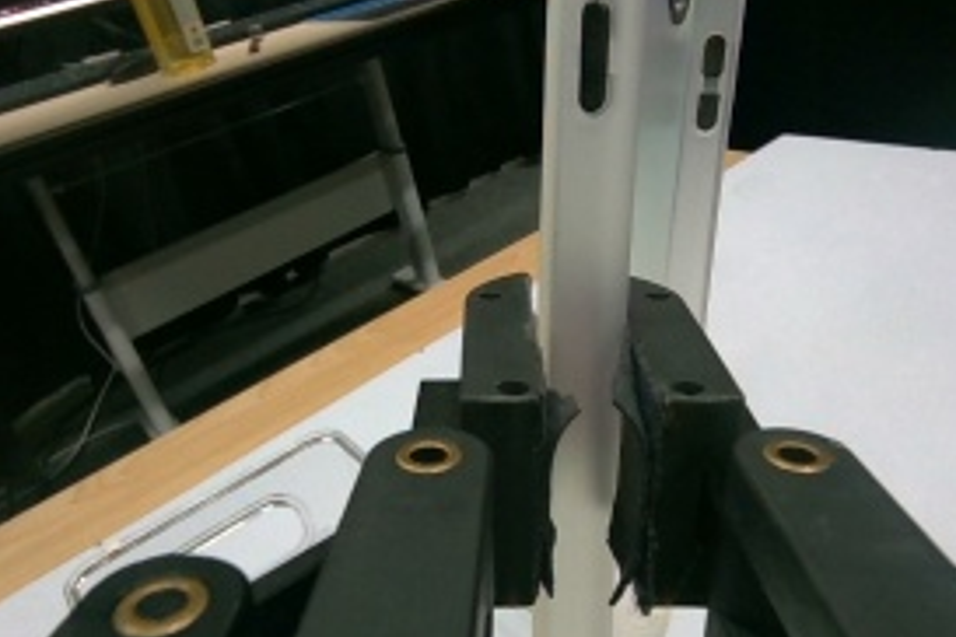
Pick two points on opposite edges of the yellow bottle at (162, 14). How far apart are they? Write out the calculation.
True size ~ 8.6 cm
Opposite edges: (140, 23), (196, 1)
Size in pixels = sqrt((196 - 140)**2 + (23 - 1)**2) = 60 px
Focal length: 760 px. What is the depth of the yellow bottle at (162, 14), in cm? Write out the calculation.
Depth = focal length * true size / size in pixels = 760 * 8.6 / 60 = 108.9 cm
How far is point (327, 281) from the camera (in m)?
2.097
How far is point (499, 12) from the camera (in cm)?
131.4
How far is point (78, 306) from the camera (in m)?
1.509
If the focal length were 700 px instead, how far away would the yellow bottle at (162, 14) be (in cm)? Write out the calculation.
Depth = focal length * true size / size in pixels = 700 * 8.6 / 60 = 100.3 cm
